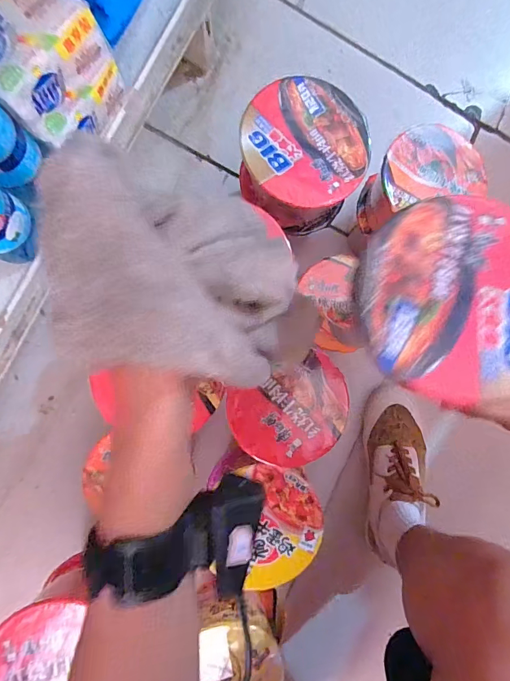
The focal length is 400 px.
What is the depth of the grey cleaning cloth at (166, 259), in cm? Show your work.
Edges: (43, 259), (295, 260)
Actual size ≈ 14.2 cm
Size in pixels = √((295 - 43)² + (260 - 259)²) = 252 px
Distance from the camera = focal length × actual size / size in pixels = 400 × 14.2 / 252 = 22.5 cm
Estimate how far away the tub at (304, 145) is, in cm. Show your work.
Edges: (304, 75), (304, 235)
Actual size ≈ 20.0 cm
Size in pixels = 235 - 75 = 160 px
Distance from the camera = focal length × actual size / size in pixels = 400 × 20.0 / 160 = 50.0 cm
